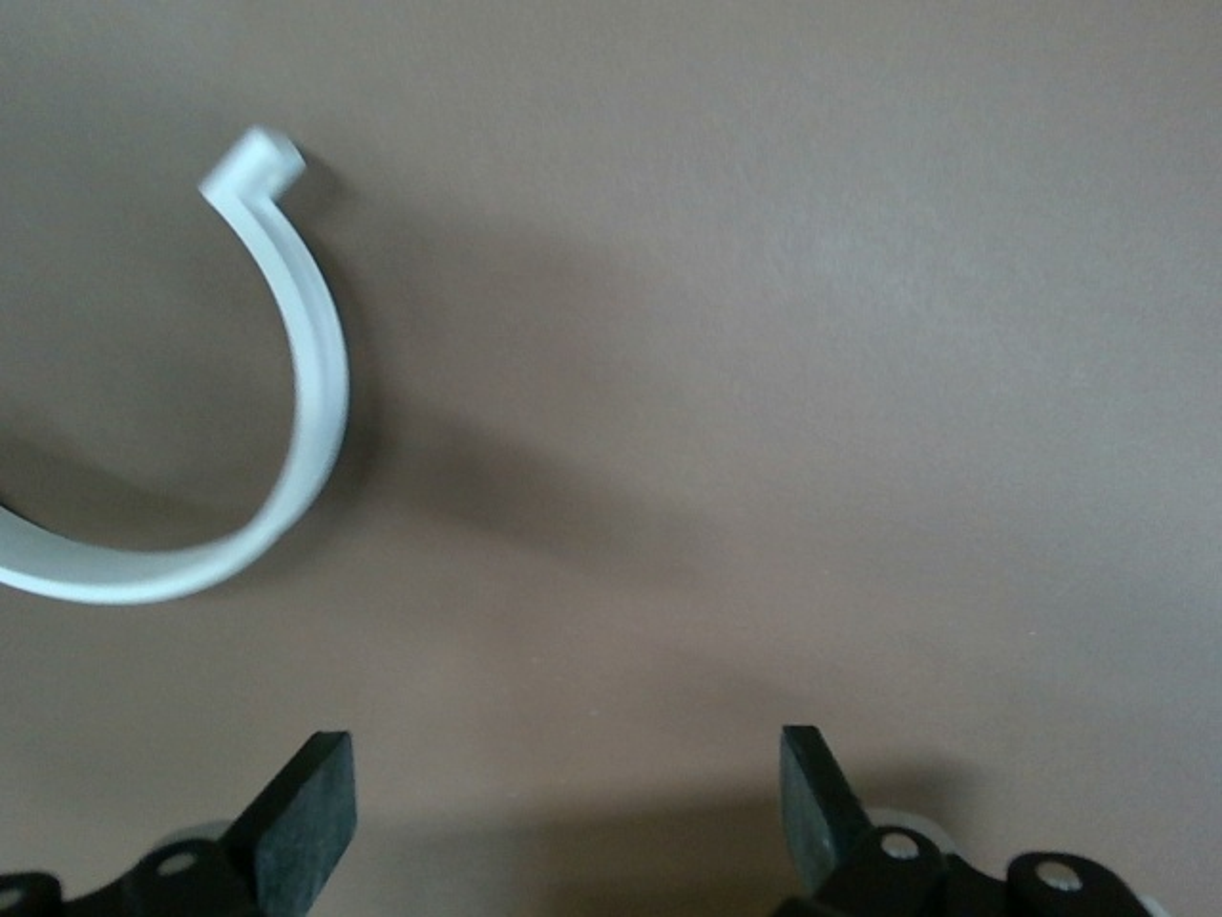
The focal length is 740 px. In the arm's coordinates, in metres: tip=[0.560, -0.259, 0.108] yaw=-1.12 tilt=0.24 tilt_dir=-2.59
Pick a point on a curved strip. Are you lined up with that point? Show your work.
Curved strip: at (44, 562)
Spot straight below the gripper: (579, 541)
Offset right in the picture ≈ -0.186 m
Offset up in the picture ≈ 0.002 m
Picture right, in the arm's axes = (cos(yaw), sin(yaw)) = (cos(-1.12), sin(-1.12)) = (0.436, -0.900)
Picture up, in the arm's axes = (-sin(yaw), cos(yaw)) = (0.900, 0.436)
Move = offset right × picture right + offset up × picture up = -0.186 × (0.436, -0.900) + 0.002 × (0.900, 0.436) = (-0.079, 0.168) m
New position = tip + move = (0.560, -0.259) + (-0.079, 0.168) = (0.481, -0.091) m
Distance to move = √((-0.079)² + 0.168²) = 0.186 m
Lined up (within 0.02 m)? 0.186 ≥ 0.02, so no
